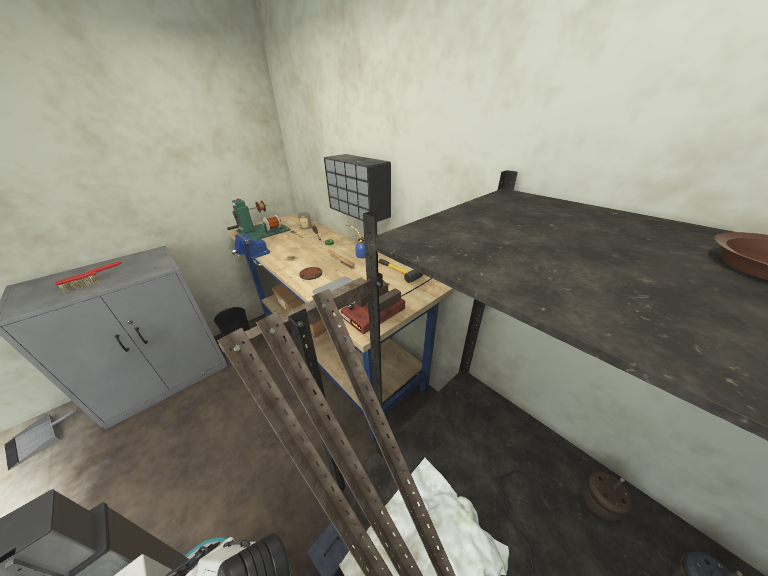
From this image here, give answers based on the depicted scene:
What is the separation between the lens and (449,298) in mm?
1494

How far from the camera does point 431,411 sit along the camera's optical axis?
1389 millimetres

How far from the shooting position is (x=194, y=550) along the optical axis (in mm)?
1069

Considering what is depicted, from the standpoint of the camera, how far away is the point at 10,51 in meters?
1.242

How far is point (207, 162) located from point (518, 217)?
208.9 cm

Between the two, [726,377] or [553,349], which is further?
[553,349]

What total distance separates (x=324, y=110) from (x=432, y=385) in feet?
6.394

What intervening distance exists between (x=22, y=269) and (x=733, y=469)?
329.1 centimetres

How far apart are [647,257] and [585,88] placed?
21.67 inches

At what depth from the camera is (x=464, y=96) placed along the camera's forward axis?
1024mm

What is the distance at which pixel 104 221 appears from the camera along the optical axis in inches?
65.81

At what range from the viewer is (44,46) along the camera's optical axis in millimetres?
1295

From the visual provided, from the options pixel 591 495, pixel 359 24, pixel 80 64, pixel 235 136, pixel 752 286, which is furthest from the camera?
pixel 235 136

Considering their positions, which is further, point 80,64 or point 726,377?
point 80,64

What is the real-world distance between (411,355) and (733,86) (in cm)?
169.6

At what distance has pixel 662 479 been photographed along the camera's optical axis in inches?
40.80

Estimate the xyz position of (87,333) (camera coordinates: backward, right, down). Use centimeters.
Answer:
(-148.2, -162.0, 24.9)

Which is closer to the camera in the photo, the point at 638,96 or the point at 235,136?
the point at 638,96

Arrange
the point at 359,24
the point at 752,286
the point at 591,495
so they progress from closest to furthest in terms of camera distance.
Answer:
1. the point at 752,286
2. the point at 591,495
3. the point at 359,24

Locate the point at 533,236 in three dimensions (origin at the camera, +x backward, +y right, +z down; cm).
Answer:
(-65.7, 36.2, -12.5)

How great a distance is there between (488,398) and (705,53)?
1.405 meters

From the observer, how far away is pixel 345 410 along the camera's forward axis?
1.830 m

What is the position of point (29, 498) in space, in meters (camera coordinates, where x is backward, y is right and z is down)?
(-1.439, -1.882, 1.118)
